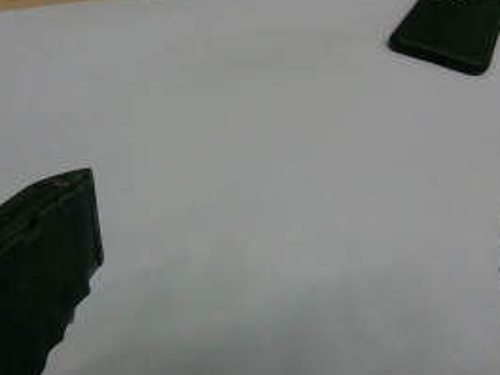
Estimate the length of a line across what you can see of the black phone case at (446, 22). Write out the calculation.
True size: about 7.2 cm
Endpoints: (412, 11), (497, 38)
Size in the image = sqrt((497 - 412)^2 + (38 - 11)^2) = 89 px
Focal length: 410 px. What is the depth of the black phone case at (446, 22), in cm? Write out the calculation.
Depth = focal length * true size / size in the image = 410 * 7.2 / 89 = 33.2 cm
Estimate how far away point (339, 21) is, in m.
0.354
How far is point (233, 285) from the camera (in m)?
0.169
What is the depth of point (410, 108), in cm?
26.7
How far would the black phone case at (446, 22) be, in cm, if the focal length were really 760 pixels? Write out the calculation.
Depth = focal length * true size / size in the image = 760 * 7.2 / 89 = 61.5 cm
